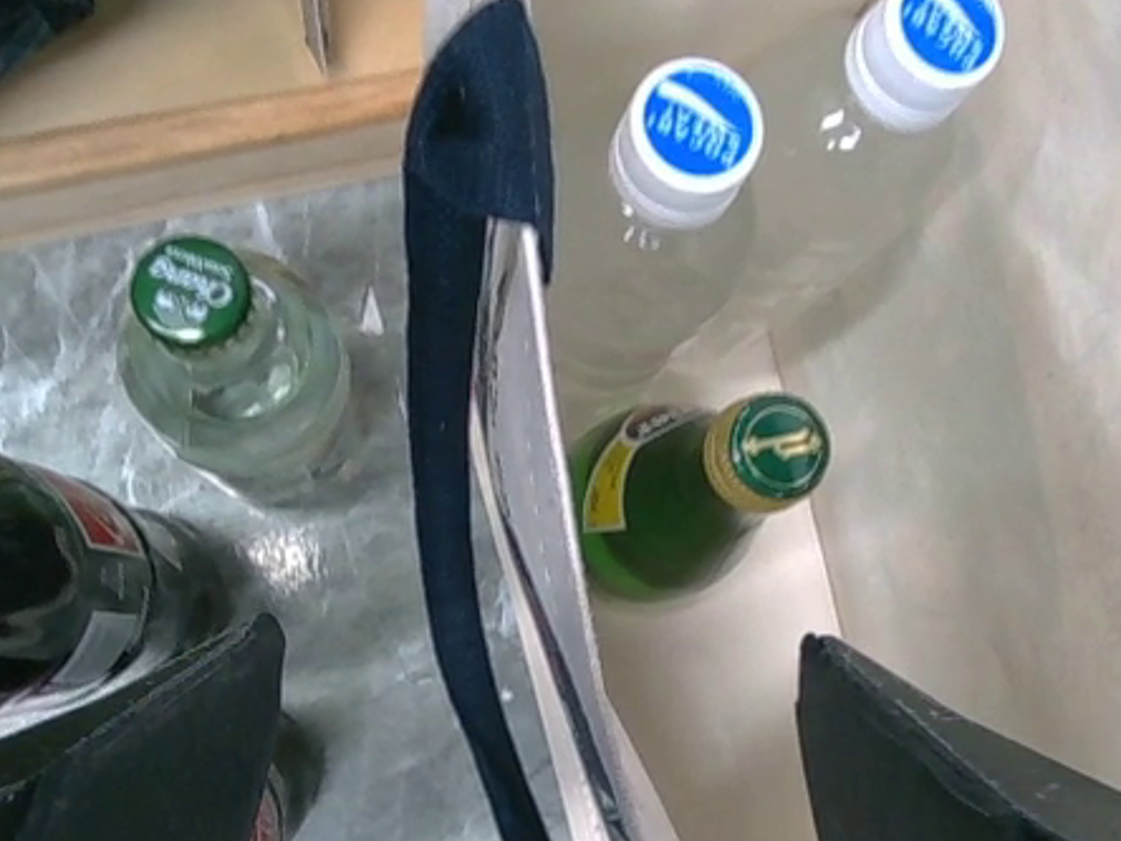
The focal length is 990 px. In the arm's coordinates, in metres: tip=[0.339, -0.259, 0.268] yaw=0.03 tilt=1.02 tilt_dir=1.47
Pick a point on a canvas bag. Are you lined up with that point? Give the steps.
Canvas bag: pixel (1099, 521)
Going straight down, the gripper lands at: (433, 657)
Offset right in the picture ≈ 0.156 m
Offset up in the picture ≈ 0.035 m
Picture right, in the arm's axes = (cos(yaw), sin(yaw)) = (cos(0.03), sin(0.03)) = (1.000, 0.030)
Picture up, in the arm's axes = (-sin(yaw), cos(yaw)) = (-0.030, 1.000)
Move = offset right × picture right + offset up × picture up = 0.156 × (1.000, 0.030) + 0.035 × (-0.030, 1.000) = (0.155, 0.040) m
Target = tip + move = (0.339, -0.259) + (0.155, 0.040) = (0.494, -0.219) m
Distance to move = √(0.155² + 0.040²) = 0.160 m
Lined up (within 0.02 m)? 0.160 ≥ 0.02, so no
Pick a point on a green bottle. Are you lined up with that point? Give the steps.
Green bottle: pixel (672, 483)
Going straight down, the gripper lands at: (433, 657)
Offset right in the picture ≈ 0.052 m
Offset up in the picture ≈ 0.045 m
Picture right, in the arm's axes = (cos(yaw), sin(yaw)) = (cos(0.03), sin(0.03)) = (1.000, 0.030)
Picture up, in the arm's axes = (-sin(yaw), cos(yaw)) = (-0.030, 1.000)
Move = offset right × picture right + offset up × picture up = 0.052 × (1.000, 0.030) + 0.045 × (-0.030, 1.000) = (0.051, 0.047) m
Target = tip + move = (0.339, -0.259) + (0.051, 0.047) = (0.390, -0.212) m
Distance to move = √(0.051² + 0.047²) = 0.069 m
Lined up (within 0.02 m)? 0.069 ≥ 0.02, so no
